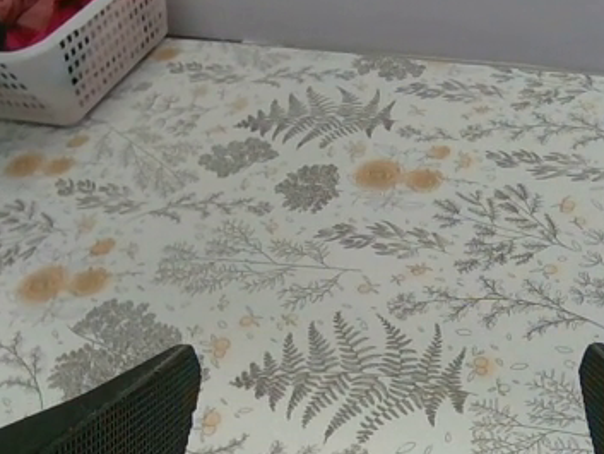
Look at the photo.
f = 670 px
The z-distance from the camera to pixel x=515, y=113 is 59.8 cm.
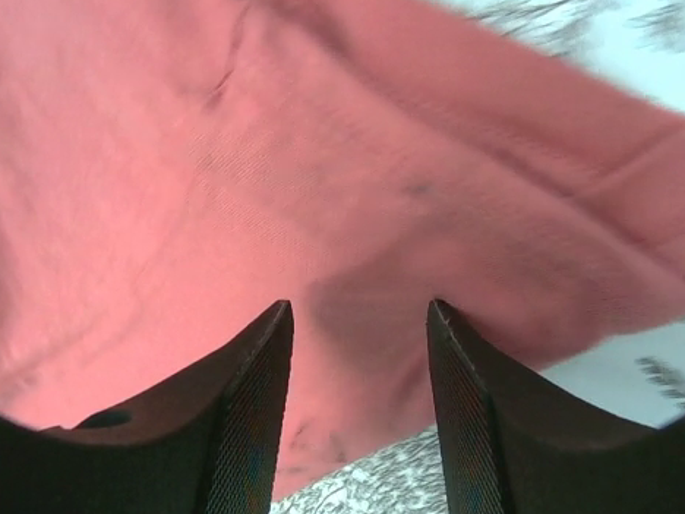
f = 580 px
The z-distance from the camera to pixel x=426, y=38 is 12.9 cm.
